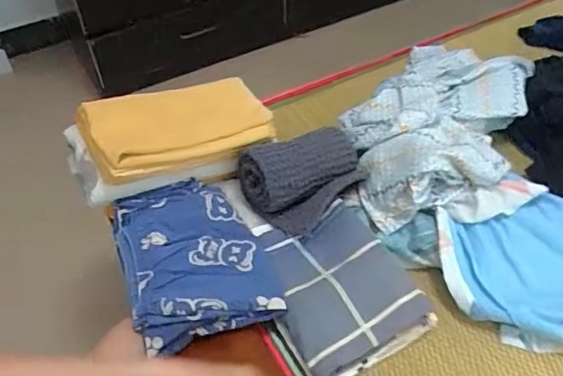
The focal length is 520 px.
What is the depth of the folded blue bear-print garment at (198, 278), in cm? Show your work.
Opposite edges: (164, 186), (218, 333)
Real span ≈ 23.4 cm
Span in pixels = √((218 - 164)² + (333 - 186)²) = 157 px
Distance = focal length × real span / span in pixels = 520 × 23.4 / 157 = 77.5 cm
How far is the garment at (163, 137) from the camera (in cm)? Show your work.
Opposite edges: (85, 145), (272, 114)
Real span ≈ 31.8 cm
Span in pixels = √((272 - 85)² + (145 - 114)²) = 190 px
Distance = focal length × real span / span in pixels = 520 × 31.8 / 190 = 87.0 cm
